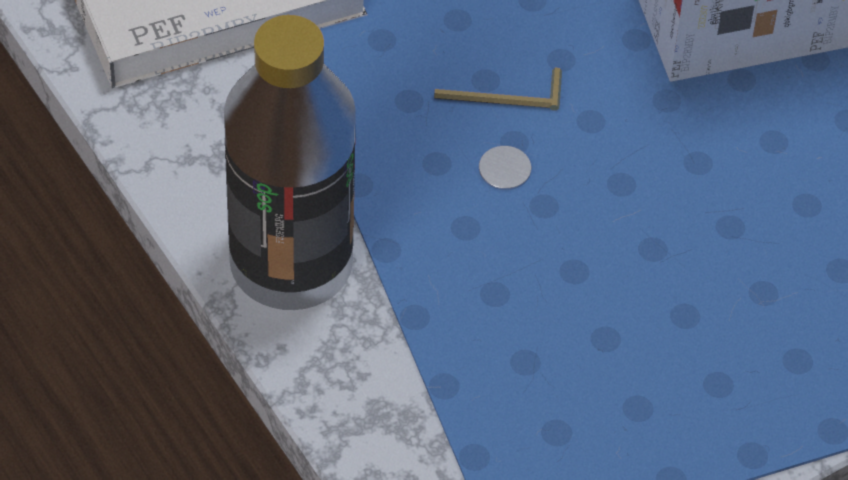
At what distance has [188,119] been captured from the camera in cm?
152.1

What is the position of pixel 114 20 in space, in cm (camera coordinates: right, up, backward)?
(-15.1, 10.7, -152.4)

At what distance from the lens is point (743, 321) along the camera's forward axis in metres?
1.46

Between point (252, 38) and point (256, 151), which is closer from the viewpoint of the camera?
point (256, 151)

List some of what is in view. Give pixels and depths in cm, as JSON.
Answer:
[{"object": "hex key", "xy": [509, 99], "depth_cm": 152.5}]

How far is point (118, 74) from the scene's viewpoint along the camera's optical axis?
152.4 centimetres

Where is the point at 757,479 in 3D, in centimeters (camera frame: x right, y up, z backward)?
(15.1, -10.8, -141.5)

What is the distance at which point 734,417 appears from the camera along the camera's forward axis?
1.43m

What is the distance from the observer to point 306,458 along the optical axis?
141.6 centimetres

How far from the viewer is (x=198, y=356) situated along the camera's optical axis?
2.17 meters

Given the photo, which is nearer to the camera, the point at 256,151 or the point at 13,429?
the point at 256,151

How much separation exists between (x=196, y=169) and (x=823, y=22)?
0.31 meters

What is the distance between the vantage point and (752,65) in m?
1.54

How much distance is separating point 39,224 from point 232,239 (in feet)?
2.64

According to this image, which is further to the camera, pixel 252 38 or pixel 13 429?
pixel 13 429

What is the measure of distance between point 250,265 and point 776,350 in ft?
0.81

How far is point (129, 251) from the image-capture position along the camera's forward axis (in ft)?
7.26
